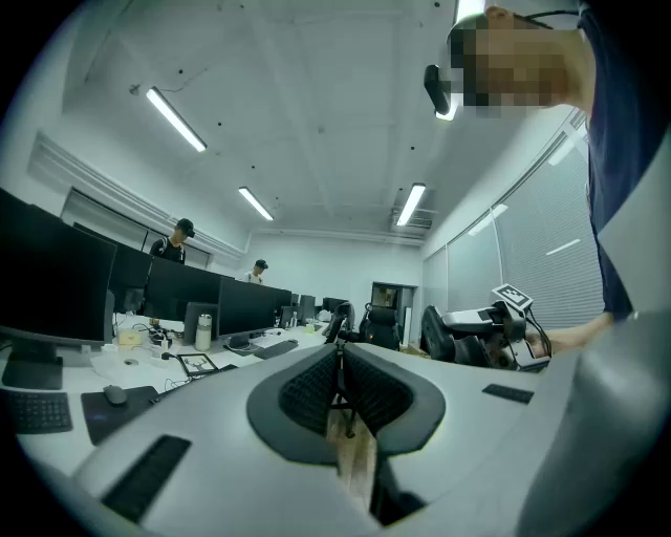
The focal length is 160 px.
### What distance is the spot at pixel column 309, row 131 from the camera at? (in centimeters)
About 203.1 cm from the camera.

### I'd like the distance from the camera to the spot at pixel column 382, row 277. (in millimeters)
It's 3975 mm away.

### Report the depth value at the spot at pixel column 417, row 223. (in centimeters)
Approximately 345.6 cm.

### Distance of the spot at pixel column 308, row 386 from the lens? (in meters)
0.071 m from the camera.

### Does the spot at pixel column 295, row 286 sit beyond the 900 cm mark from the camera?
no

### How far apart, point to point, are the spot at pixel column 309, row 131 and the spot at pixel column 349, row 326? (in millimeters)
Roughly 2901 mm.

